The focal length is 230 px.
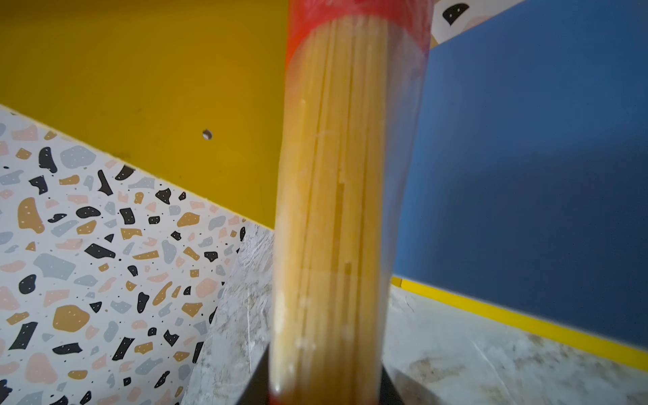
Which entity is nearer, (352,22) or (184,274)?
(352,22)

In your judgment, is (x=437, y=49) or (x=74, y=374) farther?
(x=74, y=374)

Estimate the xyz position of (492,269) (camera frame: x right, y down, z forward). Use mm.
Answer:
(87, 32, 114)

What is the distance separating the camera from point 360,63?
0.072 m

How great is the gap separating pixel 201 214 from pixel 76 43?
681 millimetres

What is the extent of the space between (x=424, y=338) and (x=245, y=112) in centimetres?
27.6

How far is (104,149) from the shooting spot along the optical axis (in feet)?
0.373

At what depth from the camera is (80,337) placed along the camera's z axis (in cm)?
54.9

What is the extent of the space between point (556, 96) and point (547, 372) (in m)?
0.196

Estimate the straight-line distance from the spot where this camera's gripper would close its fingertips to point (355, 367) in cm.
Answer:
4.1

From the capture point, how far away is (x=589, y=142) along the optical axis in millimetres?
106

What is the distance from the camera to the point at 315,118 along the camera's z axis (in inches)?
2.76

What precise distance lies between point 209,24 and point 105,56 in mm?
60

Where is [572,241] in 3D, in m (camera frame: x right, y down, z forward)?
(0.108, 0.016, 0.097)

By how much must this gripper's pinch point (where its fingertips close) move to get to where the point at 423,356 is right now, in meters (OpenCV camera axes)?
(0.113, 0.106, 0.149)

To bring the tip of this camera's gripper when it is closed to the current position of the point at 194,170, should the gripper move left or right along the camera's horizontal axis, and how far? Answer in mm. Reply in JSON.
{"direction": "left", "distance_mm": 74}

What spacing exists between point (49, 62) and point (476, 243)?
0.223 meters

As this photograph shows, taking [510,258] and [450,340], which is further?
[450,340]

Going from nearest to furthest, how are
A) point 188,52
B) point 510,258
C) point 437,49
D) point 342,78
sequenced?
point 342,78 → point 510,258 → point 188,52 → point 437,49

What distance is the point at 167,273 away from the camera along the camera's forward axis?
2.179 feet

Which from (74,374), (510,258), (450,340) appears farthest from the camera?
(74,374)

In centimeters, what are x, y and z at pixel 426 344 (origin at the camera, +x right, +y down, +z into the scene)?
(11.7, 14.5, 24.7)

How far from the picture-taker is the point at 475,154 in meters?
0.142

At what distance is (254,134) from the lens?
0.159 m

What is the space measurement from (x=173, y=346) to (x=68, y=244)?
0.366 metres

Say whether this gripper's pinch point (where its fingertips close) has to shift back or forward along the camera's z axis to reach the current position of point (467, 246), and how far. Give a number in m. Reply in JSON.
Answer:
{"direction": "forward", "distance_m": 0.031}

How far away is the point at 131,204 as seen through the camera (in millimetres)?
622
